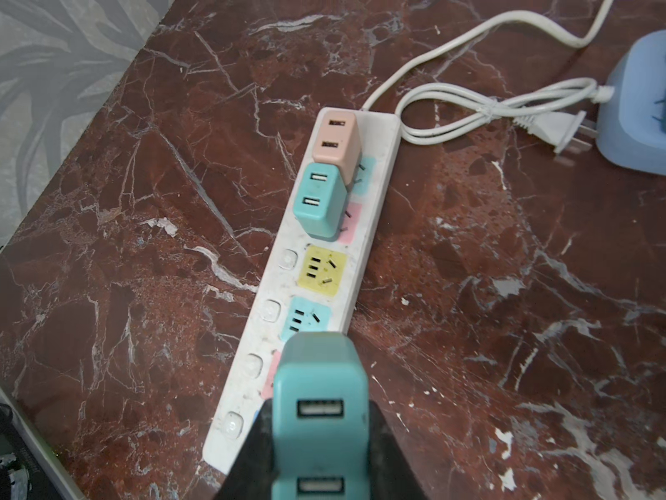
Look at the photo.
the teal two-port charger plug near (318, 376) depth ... 0.07 m.
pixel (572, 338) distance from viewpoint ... 0.21 m.
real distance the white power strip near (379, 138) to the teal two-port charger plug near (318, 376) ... 0.22 m.
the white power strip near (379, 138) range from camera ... 0.25 m.
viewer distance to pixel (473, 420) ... 0.21 m.
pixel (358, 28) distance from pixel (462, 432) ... 0.39 m.
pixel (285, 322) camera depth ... 0.22 m.
